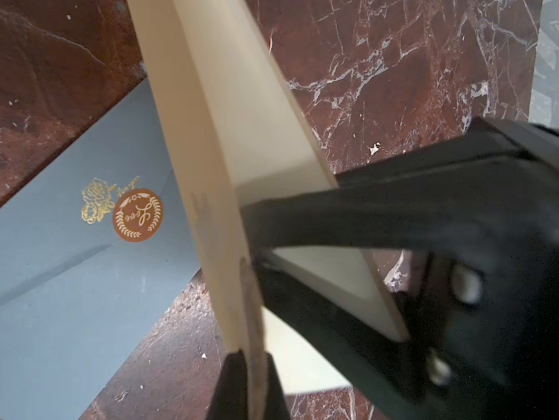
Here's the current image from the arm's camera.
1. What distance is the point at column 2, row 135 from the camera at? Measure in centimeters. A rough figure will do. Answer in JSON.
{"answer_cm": 15}
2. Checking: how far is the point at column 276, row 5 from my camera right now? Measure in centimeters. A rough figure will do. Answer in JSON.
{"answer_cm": 24}
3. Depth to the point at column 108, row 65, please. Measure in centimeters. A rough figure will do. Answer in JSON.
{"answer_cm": 18}
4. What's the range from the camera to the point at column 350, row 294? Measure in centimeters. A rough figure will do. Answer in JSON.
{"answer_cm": 10}
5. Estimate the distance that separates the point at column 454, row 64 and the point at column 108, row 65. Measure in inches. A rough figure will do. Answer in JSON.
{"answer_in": 15}
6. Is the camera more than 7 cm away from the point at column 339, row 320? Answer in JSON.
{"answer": true}
